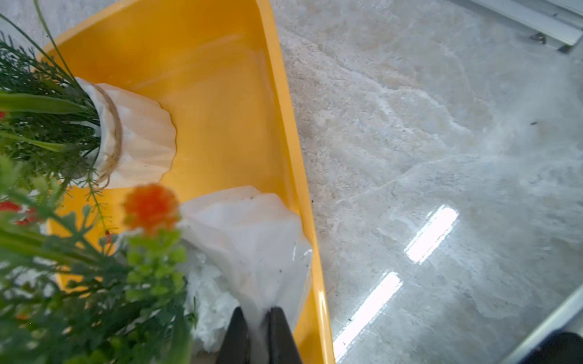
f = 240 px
depth check: point (124, 178) beyond point (254, 323)?
Answer: Yes
What's the camera depth reading for point (288, 57)? Reply in plain English.
Answer: The camera sees point (288, 57) at a depth of 9.8 inches.
Distance, point (124, 178) to point (310, 51)? Reply in plain English.
Answer: Measured point to point, point (124, 178) and point (310, 51) are 8.8 inches apart.
How much farther into the scene does point (233, 61) lie than point (476, 77)? Reply in plain English.
Answer: The depth of point (233, 61) exceeds that of point (476, 77) by 1.4 inches.
How far do you reckon point (288, 57) is from point (233, 61)? Reply in plain English.
Answer: The straight-line distance between point (288, 57) and point (233, 61) is 2.4 inches.
For this image, determine the depth of point (131, 165). Reply in plain English.
Answer: Point (131, 165) sits 8.7 inches from the camera.
What's the z-distance of point (310, 51) from the camera? Reply in plain English.
Answer: Point (310, 51) is at a depth of 9.6 inches.
